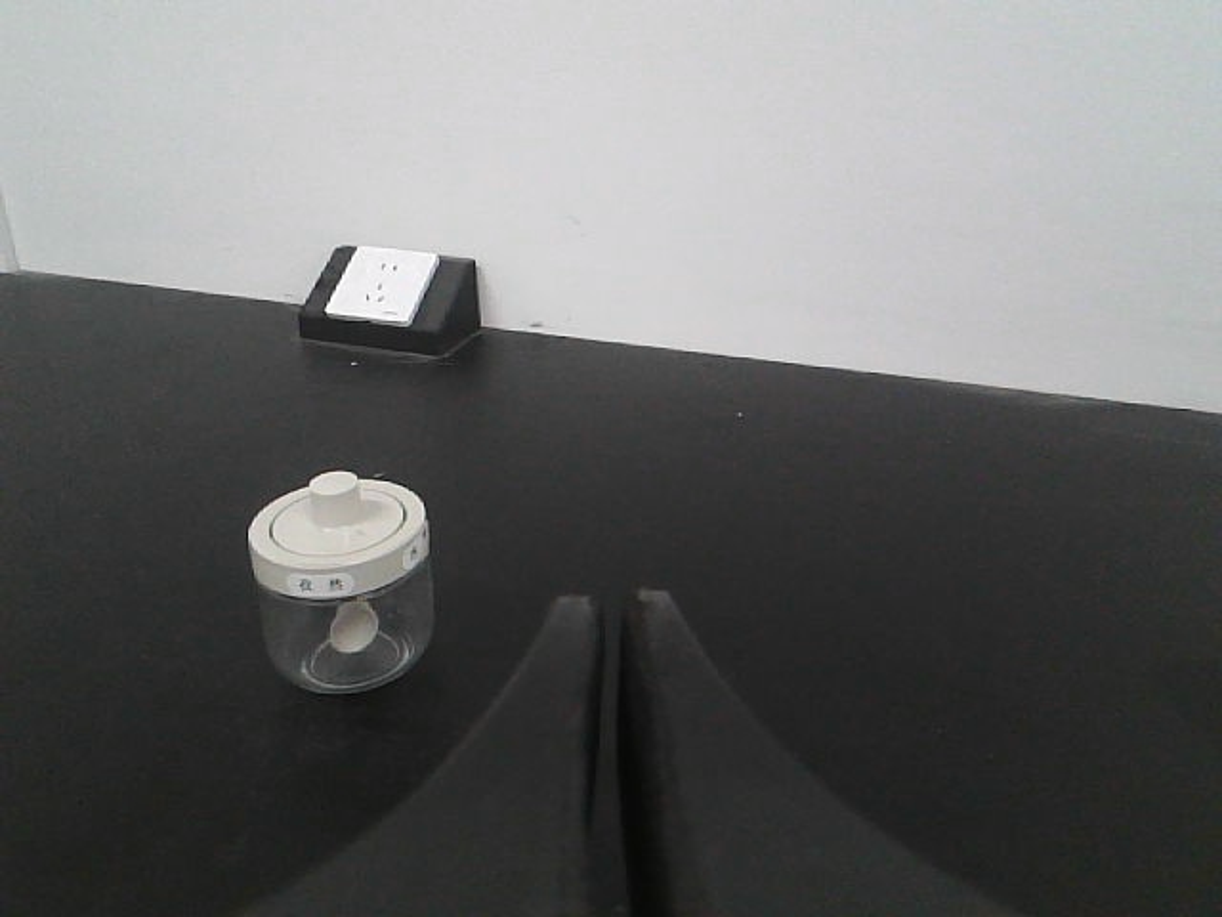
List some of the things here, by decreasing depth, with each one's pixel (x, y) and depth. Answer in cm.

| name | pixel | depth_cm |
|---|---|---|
| black power outlet box | [447, 316] | 85.9 |
| clear jar with white lid | [342, 570] | 40.9 |

